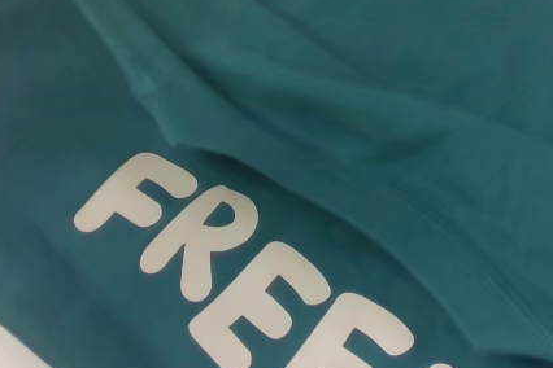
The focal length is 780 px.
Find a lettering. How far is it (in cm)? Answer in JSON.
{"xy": [251, 309], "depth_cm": 31.4}
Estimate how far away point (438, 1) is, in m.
0.40
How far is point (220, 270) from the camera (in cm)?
32.4
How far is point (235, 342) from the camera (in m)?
0.31
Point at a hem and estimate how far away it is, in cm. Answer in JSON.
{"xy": [342, 179], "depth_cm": 34.4}
